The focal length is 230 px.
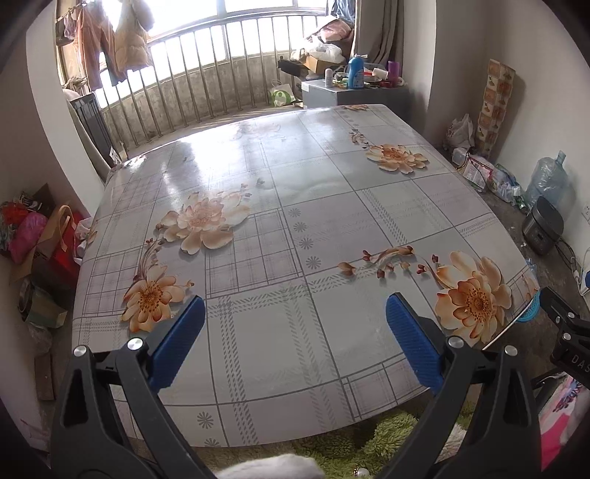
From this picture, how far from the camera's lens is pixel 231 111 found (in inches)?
80.31

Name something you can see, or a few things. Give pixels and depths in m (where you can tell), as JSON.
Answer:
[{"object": "basket", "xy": [528, 313]}, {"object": "table", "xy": [280, 228], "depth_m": 0.252}]

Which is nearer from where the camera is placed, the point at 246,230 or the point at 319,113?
the point at 246,230

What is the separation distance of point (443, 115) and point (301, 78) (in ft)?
3.739

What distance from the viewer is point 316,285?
202 millimetres

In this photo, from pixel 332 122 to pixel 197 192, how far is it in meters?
0.315

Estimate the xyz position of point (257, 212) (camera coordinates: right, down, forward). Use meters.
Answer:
(-0.048, -0.027, 0.273)

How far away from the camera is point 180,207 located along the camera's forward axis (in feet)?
0.966

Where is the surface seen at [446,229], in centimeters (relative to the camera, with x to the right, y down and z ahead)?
(18.1, -0.6, 23.1)

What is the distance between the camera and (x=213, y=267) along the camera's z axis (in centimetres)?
22.3

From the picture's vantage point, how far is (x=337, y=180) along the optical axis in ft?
0.993

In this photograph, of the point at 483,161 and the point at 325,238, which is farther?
the point at 483,161

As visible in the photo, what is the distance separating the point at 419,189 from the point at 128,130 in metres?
2.609

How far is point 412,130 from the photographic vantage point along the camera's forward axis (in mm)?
429

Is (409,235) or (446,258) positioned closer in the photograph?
(446,258)

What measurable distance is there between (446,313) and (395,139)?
1.127 ft

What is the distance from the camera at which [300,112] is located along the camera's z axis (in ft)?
1.613

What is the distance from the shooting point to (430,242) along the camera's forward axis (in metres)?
0.221
